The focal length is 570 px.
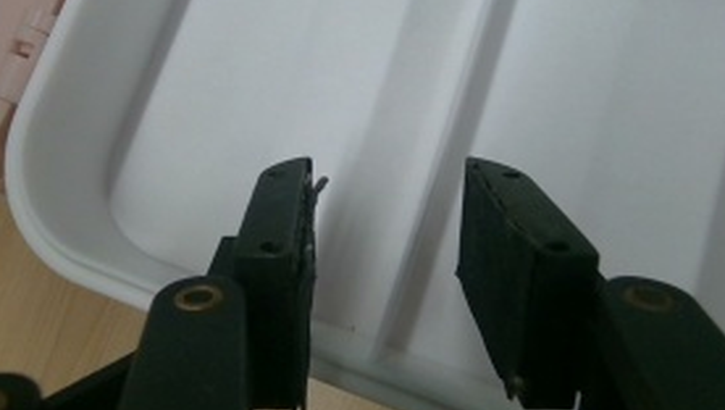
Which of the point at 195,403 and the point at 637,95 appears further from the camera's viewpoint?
the point at 637,95

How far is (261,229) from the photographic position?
7.7 centimetres

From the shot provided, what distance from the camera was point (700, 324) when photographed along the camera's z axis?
6.6 cm

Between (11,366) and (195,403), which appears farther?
(11,366)

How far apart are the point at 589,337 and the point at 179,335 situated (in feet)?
0.165

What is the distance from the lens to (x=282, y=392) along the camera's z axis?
0.255 feet

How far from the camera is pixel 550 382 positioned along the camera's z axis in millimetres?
80

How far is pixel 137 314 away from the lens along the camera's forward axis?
229mm

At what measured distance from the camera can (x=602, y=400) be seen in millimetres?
72

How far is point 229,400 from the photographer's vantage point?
5.3cm

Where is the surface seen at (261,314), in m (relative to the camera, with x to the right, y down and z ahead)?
(-0.013, 0.014, 0.073)

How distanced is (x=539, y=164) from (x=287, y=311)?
0.104m

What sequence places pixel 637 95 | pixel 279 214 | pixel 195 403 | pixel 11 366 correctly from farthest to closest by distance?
pixel 11 366
pixel 637 95
pixel 279 214
pixel 195 403

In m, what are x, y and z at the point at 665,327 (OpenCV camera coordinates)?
(0.033, 0.013, 0.065)

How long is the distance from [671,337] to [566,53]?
115 millimetres

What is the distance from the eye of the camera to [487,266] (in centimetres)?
9.0

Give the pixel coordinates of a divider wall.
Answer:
(442, 122)

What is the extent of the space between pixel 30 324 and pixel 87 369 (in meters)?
0.033
